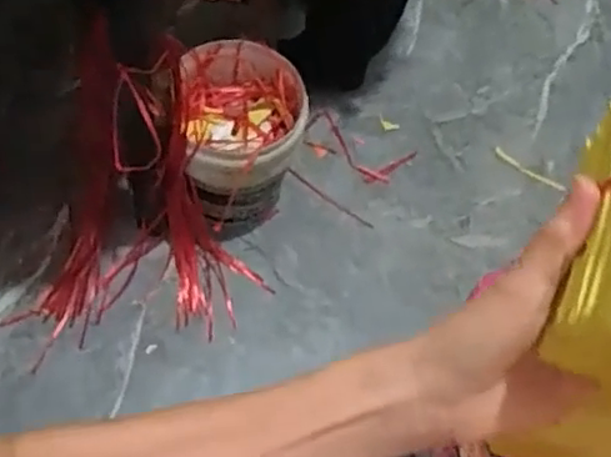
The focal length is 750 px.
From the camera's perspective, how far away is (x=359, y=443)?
0.366 metres

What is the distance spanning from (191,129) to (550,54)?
0.880 m

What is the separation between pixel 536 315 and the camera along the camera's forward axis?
1.114 ft

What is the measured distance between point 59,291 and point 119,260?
0.117 m

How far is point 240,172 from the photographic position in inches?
48.35

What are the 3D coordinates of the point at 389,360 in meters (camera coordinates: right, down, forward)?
(0.038, 0.059, 0.359)

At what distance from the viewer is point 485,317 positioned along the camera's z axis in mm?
346

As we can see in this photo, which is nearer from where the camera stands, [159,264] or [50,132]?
[159,264]

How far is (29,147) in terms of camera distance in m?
1.505

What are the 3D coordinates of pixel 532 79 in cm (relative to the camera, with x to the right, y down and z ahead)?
(49.3, -32.8, 164.5)

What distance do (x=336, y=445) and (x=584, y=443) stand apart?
163 millimetres

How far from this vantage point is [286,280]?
54.17 inches

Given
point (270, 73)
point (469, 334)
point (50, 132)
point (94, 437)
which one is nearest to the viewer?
point (469, 334)

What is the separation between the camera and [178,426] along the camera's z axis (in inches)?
14.92

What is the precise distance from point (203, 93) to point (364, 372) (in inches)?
40.41

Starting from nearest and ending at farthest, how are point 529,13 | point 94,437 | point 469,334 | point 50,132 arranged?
point 469,334, point 94,437, point 50,132, point 529,13

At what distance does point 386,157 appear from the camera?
1525 millimetres

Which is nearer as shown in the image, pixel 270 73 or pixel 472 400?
pixel 472 400

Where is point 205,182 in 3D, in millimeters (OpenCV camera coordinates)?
(-170, -78, 1248)

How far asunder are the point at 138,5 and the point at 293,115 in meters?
0.368

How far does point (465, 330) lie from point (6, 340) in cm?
108.6

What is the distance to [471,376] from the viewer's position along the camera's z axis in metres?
0.349
